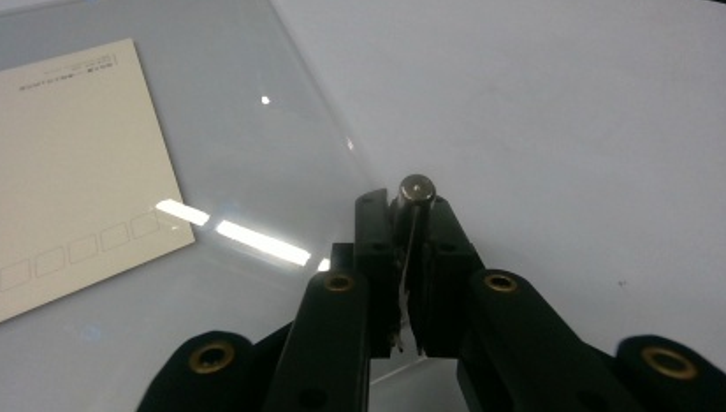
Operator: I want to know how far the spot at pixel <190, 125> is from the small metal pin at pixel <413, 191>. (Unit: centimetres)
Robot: It's about 12.2 centimetres.
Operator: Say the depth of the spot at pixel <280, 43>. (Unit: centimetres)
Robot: 20.2 centimetres.
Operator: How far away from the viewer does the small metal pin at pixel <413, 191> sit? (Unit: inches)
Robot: 3.5 inches.
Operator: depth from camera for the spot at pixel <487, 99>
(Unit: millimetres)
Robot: That's 180 millimetres.
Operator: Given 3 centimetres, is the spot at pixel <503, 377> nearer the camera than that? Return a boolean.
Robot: False
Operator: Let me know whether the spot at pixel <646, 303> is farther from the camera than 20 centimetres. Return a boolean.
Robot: False
